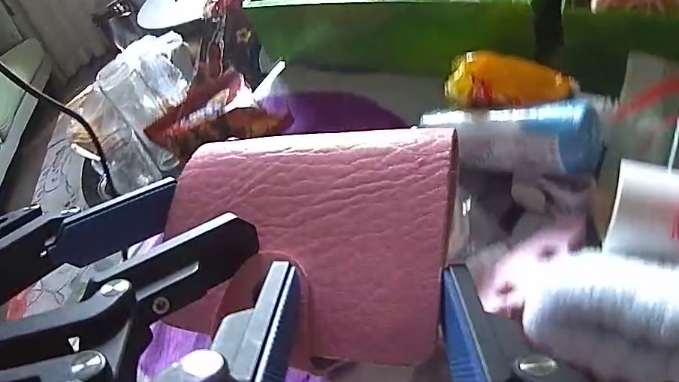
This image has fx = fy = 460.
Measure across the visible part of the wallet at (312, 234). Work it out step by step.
Physical size: about 7.5 cm
Opposite edges: (308, 135), (318, 373)
Size in pixels = sqrt((318 - 308)^2 + (373 - 135)^2) = 238 px
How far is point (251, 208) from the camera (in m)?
0.145
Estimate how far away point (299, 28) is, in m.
0.391
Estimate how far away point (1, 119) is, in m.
1.495
